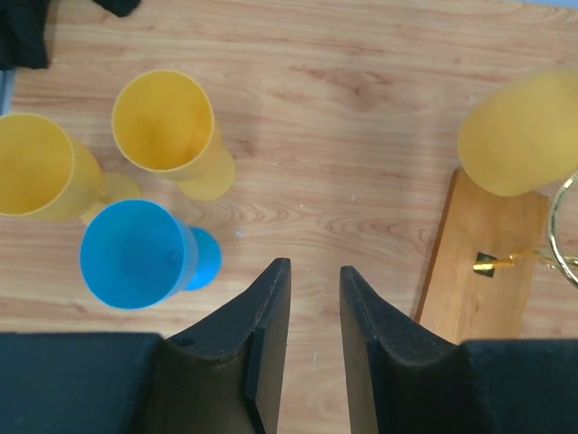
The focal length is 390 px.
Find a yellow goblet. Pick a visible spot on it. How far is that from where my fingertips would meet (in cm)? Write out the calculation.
Where the fingertips would meet: at (313, 272), depth ≈ 14.9 cm
Yellow goblet: at (34, 177), depth ≈ 34.1 cm
Forward = object depth - fingertip depth = 34.1 - 14.9 = 19.2 cm
Right of the fingertips ≈ -24.6 cm
Down from the fingertips ≈ -5.8 cm
Straight-line distance = √(forward² + right² + down²) = √(19.2² + (-24.6)² + (-5.8)²) = 31.7 cm
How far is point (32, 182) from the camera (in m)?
0.340
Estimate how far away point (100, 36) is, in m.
0.485
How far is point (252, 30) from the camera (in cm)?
50.1
